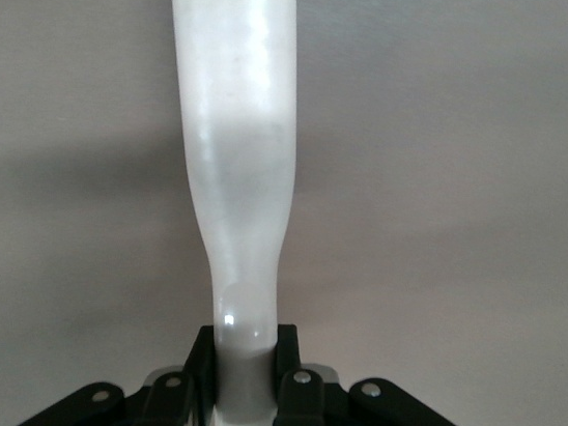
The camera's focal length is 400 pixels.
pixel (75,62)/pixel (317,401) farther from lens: pixel (75,62)
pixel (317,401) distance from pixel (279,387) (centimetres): 2.1
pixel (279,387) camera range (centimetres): 12.5
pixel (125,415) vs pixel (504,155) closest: pixel (125,415)
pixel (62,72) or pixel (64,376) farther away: pixel (64,376)
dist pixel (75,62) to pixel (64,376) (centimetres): 17.7
